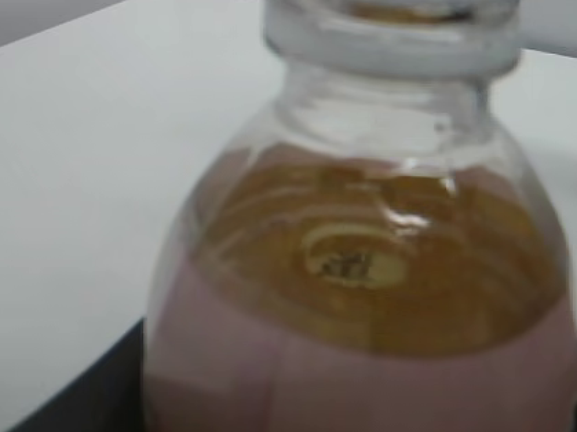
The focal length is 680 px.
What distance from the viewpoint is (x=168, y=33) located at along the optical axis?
585 millimetres

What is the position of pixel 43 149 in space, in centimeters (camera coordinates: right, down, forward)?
(-14.4, -4.0, 41.5)

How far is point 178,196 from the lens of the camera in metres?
0.379

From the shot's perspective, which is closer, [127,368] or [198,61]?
[127,368]

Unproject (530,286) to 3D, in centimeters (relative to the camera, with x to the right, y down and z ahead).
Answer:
(11.6, 3.4, 32.2)

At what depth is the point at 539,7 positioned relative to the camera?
1.910 ft

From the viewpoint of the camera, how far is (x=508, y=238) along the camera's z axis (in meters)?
0.354

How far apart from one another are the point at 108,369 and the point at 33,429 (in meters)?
0.015

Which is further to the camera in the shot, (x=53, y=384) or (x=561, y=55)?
(x=561, y=55)

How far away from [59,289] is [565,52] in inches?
19.03

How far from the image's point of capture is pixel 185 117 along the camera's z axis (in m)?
0.457

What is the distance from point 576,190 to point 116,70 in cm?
33.8

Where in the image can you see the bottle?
(368,317)

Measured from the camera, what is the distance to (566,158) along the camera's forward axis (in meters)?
0.429

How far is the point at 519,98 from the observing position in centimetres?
50.6

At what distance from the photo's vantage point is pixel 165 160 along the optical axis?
41.0cm

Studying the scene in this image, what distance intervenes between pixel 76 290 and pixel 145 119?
170mm

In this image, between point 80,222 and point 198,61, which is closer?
point 80,222
